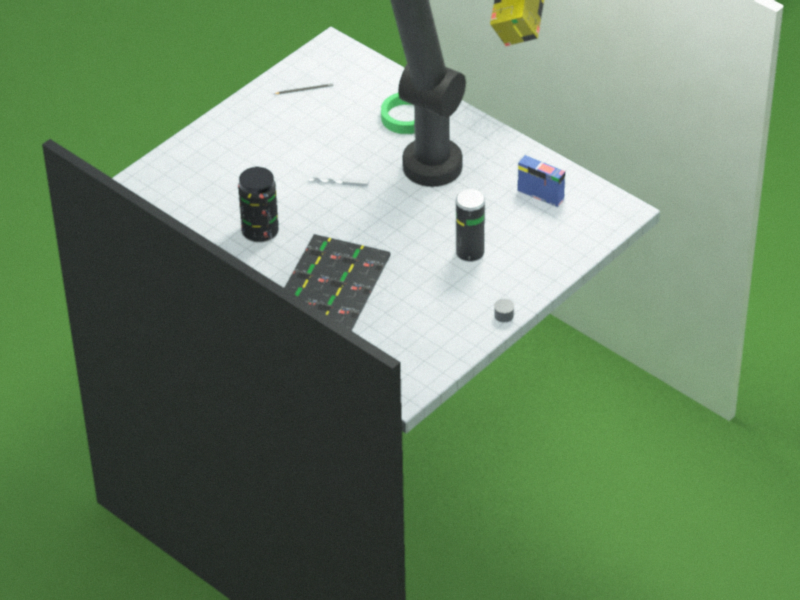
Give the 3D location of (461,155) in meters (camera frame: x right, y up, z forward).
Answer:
(0.114, 0.268, 4.606)

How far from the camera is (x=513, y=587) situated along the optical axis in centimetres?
495.2

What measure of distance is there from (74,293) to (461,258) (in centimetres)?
76.0

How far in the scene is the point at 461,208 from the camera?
4361 millimetres

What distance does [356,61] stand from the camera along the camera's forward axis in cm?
485.9

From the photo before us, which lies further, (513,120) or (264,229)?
(513,120)

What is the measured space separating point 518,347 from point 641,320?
299 mm

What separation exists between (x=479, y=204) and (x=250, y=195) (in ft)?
1.34

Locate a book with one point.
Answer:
[337,277]

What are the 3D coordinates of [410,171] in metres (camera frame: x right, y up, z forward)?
(0.019, 0.237, 4.585)

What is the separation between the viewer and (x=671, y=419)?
5268 mm

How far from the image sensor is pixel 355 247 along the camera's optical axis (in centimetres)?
446.7

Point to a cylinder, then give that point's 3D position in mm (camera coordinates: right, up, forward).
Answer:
(504, 310), at (182, -18, 4327)

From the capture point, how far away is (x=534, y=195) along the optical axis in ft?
14.97

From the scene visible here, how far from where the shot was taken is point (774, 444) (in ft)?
17.10

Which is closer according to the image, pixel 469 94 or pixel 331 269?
pixel 331 269

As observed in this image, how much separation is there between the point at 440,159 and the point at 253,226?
379 millimetres

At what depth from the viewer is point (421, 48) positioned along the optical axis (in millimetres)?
4344

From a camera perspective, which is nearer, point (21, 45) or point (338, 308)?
point (338, 308)
